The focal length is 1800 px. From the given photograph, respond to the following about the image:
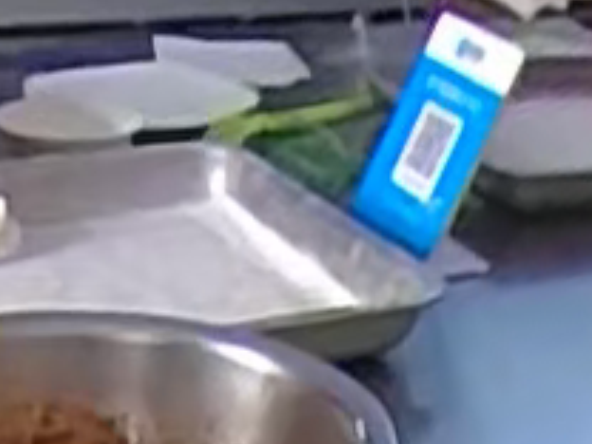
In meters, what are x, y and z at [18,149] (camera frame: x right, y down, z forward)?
(-0.207, -0.055, 1.397)

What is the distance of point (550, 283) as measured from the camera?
1.350 meters

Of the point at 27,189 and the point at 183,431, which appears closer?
the point at 183,431

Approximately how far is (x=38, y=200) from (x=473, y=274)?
0.333 metres

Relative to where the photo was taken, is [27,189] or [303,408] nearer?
[303,408]

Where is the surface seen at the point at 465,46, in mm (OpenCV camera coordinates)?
(121, -126, 1286)

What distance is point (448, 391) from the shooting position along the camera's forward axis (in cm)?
114.2

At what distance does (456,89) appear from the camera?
1282mm

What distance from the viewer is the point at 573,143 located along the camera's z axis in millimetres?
1722

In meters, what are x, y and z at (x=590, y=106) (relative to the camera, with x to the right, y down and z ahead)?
(0.286, -0.113, 1.737)

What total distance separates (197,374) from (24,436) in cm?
9.4

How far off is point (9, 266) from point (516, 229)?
15.57 inches

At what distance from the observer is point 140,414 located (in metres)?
0.965

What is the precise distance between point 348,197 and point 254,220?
0.291ft

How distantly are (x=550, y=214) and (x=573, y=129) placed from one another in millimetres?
311

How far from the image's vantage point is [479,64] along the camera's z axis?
1.277 meters

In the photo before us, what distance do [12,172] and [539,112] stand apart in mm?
550

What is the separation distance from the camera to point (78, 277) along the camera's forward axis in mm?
1296

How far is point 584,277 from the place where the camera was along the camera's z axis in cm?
136.2

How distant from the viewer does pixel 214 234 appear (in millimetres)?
1339
